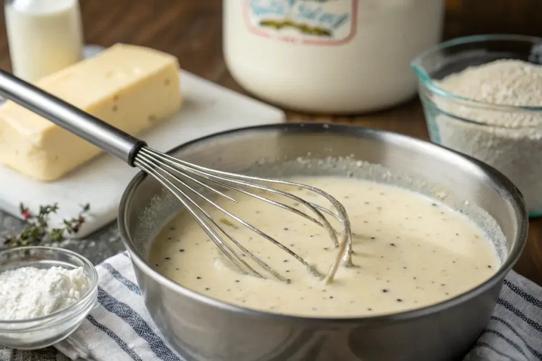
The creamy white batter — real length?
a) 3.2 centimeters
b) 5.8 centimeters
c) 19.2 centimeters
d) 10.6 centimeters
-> c
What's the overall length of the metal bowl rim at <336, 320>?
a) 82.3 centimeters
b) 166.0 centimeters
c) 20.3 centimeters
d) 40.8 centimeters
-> c
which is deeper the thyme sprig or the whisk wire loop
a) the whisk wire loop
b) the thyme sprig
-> b
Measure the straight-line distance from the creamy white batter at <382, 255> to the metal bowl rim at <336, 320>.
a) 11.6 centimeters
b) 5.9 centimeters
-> a
